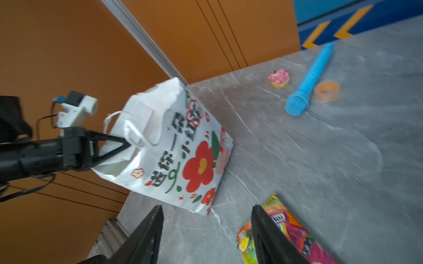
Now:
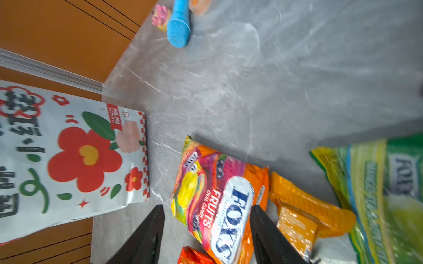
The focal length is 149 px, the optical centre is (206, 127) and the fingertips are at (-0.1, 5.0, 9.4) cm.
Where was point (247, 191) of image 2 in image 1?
out of view
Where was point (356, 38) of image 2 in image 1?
out of view
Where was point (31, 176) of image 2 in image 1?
[176, 167]
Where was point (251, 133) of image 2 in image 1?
[344, 235]
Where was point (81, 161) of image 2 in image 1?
[197, 168]
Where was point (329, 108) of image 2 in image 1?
out of view
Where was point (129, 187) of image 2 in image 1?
[204, 200]
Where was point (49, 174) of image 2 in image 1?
[183, 170]
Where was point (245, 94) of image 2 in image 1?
[348, 199]
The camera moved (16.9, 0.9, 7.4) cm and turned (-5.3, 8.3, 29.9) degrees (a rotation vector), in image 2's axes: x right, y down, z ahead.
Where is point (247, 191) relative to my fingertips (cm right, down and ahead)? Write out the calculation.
Same point in image 1: out of view, so can't triangulate
Depth ~ 17.5 cm
Right of the camera ~ 4.8 cm
Down from the camera ~ 7.1 cm
Offset = (right, down, depth) - fingertips = (4.8, 7.1, 17.5) - (-0.1, 5.0, 9.4) = (4.9, 2.1, 8.1) cm
Is that point where the fingertips would close? no
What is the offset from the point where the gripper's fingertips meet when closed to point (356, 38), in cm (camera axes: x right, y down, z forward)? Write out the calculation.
Same point in image 1: out of view, so can't triangulate
Depth ~ 14.9 cm
Right of the camera ~ 15.1 cm
Down from the camera ~ -8.4 cm
Offset = (right, down, depth) - fingertips = (15.1, -8.4, 14.9) - (-0.1, 5.0, 9.4) = (15.2, -13.4, 5.5) cm
Is that point where the fingertips would close? no
